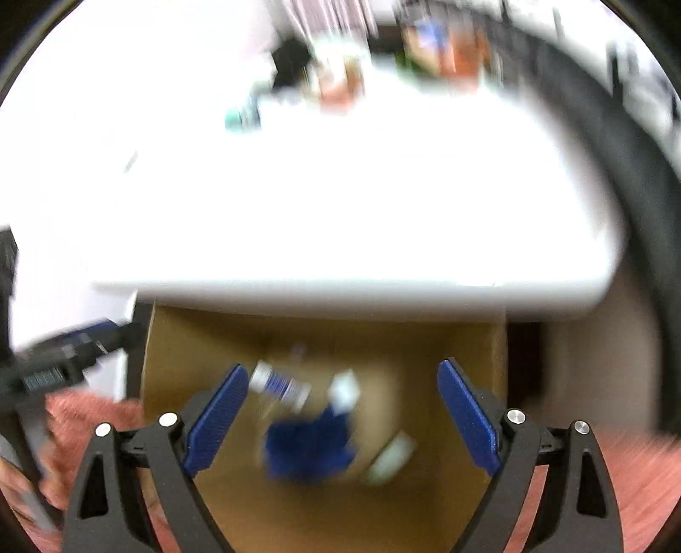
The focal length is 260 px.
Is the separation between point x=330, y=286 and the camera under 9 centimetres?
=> No.
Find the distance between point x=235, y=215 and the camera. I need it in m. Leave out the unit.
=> 0.205
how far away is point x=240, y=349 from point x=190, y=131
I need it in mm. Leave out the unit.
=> 385
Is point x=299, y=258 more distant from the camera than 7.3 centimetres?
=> Yes.
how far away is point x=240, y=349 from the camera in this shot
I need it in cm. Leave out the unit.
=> 44.2
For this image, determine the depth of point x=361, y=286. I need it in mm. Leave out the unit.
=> 161
